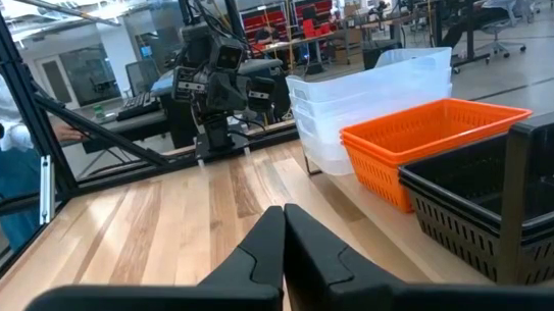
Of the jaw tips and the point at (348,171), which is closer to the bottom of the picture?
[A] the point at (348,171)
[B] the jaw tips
B
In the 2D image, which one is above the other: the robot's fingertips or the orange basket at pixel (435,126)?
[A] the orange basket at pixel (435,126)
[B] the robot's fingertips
A
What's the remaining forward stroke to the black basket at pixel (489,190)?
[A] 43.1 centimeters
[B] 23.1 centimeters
B
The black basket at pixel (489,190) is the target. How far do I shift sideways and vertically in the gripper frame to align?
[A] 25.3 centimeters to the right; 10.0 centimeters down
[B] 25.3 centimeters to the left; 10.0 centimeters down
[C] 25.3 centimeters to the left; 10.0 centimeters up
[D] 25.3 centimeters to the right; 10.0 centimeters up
A
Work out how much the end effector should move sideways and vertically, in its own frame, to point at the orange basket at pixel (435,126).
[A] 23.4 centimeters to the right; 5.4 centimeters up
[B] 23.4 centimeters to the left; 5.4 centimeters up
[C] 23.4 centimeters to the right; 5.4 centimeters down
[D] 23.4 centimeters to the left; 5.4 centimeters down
C
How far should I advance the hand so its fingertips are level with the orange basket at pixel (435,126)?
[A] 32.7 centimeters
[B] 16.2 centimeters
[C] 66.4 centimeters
A
